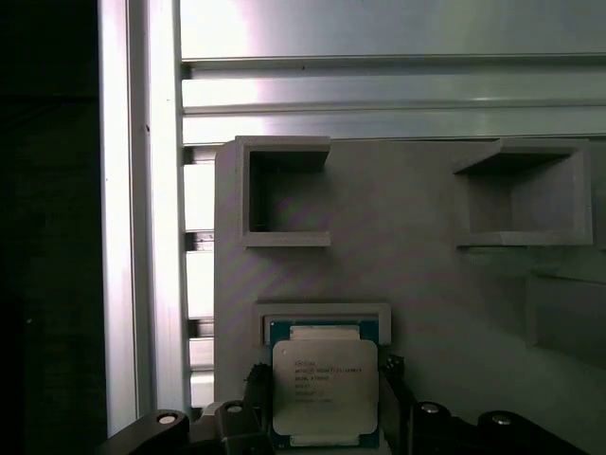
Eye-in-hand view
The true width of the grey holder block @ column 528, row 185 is two inches.
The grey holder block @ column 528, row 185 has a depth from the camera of six inches.
